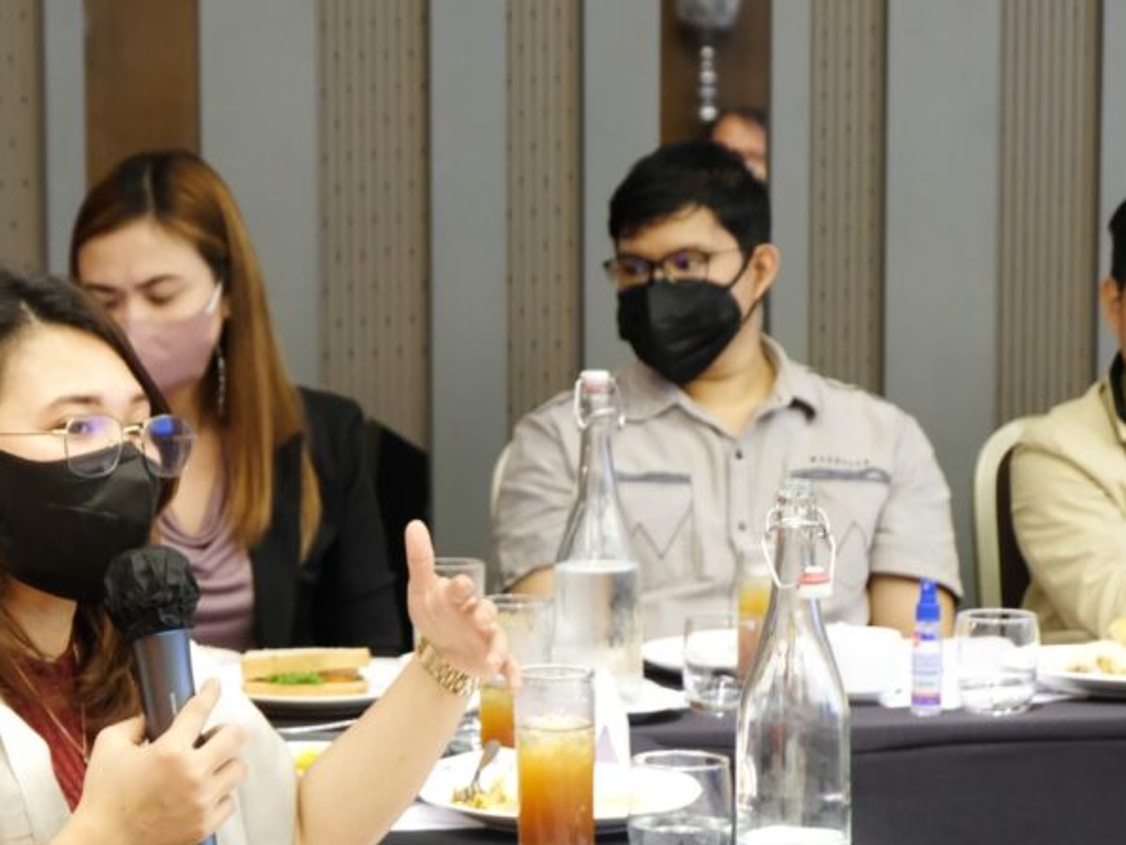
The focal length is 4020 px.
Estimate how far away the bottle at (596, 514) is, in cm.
383.6
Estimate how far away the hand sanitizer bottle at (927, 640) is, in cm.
379.8
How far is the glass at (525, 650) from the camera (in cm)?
358.3
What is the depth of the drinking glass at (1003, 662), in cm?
381.9
